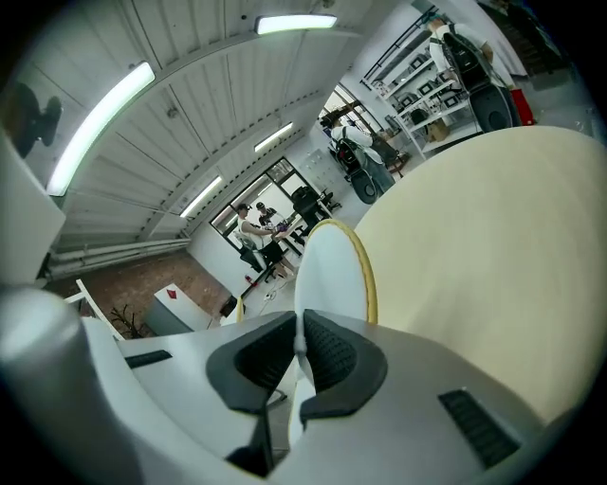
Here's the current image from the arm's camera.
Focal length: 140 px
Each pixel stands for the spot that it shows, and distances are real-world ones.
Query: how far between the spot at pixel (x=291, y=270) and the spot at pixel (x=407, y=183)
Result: 242.7 cm
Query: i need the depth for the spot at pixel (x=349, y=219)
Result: 299.5 cm
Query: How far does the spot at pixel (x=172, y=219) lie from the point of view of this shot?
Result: 300.0 cm
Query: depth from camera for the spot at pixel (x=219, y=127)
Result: 200.9 cm
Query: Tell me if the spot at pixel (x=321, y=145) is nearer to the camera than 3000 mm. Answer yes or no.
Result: No
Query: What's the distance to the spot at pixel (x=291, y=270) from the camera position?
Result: 274.6 cm
